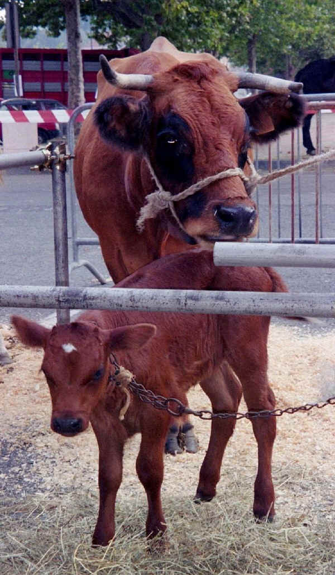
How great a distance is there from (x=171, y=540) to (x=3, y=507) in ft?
3.23

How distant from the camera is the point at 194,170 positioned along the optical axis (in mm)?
3908

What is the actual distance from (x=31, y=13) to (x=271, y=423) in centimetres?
2509

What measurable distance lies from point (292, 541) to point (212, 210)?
1.62m

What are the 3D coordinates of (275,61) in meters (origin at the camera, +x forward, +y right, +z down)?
(43.56, 6.13, -12.82)

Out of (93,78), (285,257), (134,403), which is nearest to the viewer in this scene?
(285,257)

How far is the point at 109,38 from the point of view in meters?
27.4

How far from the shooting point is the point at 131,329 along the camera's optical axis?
306 centimetres

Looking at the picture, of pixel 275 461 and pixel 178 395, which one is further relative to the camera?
pixel 275 461

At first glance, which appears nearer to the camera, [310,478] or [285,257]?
[285,257]

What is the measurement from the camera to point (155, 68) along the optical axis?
4969 millimetres

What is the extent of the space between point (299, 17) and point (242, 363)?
3477 centimetres

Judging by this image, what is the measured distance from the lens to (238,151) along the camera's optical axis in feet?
13.5

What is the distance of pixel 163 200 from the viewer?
4.21 meters

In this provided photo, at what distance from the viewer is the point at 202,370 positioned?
12.7ft

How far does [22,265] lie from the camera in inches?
370

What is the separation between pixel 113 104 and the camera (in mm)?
4270

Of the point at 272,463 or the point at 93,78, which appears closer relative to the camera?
the point at 272,463

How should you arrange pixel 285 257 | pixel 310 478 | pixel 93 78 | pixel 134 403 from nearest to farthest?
1. pixel 285 257
2. pixel 134 403
3. pixel 310 478
4. pixel 93 78

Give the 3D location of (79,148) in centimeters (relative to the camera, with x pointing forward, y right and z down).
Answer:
(591, -68, -107)

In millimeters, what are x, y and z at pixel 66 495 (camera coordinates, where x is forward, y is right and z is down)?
(4156, -549, 1126)

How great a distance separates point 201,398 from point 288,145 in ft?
67.1

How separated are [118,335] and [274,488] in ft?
5.12
